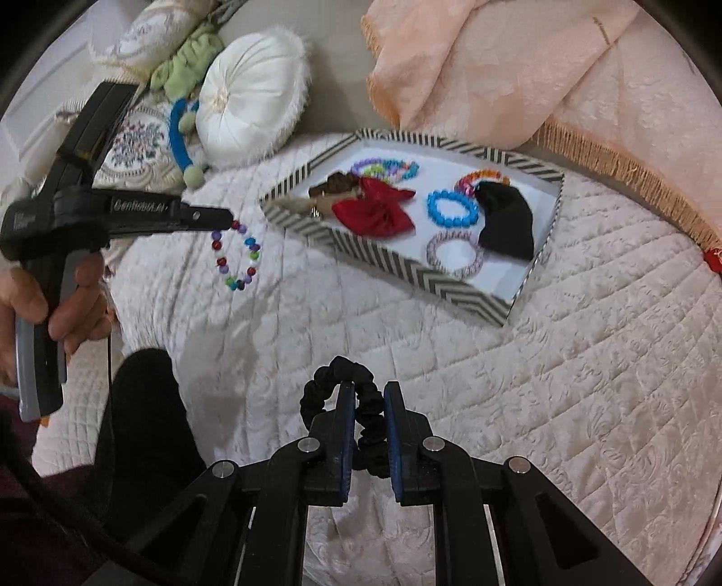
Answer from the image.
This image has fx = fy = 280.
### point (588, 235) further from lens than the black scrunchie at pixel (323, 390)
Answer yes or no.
yes

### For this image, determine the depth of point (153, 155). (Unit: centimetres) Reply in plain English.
49.5 centimetres or so.

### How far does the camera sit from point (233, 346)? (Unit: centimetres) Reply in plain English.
I'd estimate 25.2 centimetres.

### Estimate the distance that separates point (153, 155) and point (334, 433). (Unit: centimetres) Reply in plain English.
It's about 85.0 centimetres.

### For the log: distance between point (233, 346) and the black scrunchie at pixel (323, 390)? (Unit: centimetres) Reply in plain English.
~15.8 centimetres

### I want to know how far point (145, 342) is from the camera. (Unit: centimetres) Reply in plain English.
Maybe 34.3 centimetres.

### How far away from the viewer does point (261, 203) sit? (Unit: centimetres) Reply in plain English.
Around 32.6 centimetres.

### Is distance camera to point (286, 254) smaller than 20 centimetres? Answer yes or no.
no

